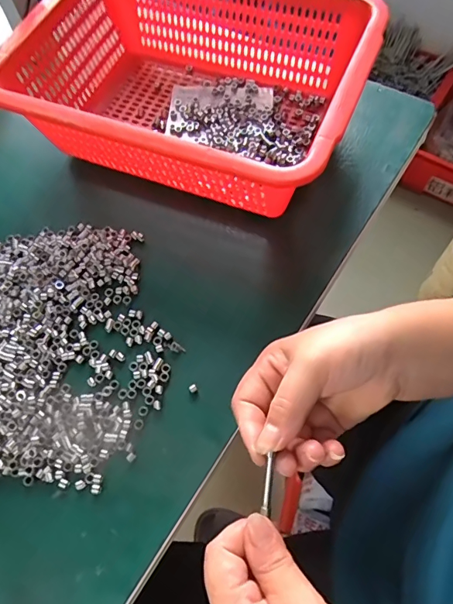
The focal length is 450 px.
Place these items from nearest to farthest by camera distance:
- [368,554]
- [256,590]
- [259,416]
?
[256,590], [259,416], [368,554]

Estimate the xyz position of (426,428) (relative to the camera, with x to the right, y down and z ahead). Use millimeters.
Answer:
(168, 106, 373)

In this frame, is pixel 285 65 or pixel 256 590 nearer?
pixel 256 590

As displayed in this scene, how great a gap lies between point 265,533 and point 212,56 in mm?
470

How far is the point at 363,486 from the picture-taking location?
437mm

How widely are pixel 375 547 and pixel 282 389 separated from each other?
0.19 meters

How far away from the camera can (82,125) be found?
351 mm

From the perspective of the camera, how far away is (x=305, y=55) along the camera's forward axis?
45.5 cm

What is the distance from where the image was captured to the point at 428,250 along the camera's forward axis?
4.248ft

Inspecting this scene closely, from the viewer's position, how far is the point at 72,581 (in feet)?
0.99

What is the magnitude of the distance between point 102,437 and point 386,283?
109.2 cm

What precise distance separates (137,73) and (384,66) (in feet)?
4.20

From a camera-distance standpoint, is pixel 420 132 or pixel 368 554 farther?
pixel 420 132

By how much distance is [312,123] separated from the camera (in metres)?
0.45

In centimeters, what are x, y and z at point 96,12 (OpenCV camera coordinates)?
(-13.7, -30.3, 47.5)

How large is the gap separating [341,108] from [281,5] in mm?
171

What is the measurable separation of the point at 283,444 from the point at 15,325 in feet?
0.80

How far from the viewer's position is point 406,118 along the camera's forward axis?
0.46 m

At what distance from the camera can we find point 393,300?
128.1cm

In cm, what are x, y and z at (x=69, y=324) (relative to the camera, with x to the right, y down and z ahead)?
(-13.2, 1.9, 37.8)

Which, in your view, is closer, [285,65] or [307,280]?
[307,280]

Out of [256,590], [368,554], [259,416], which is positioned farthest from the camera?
[368,554]

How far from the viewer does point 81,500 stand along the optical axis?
321 mm
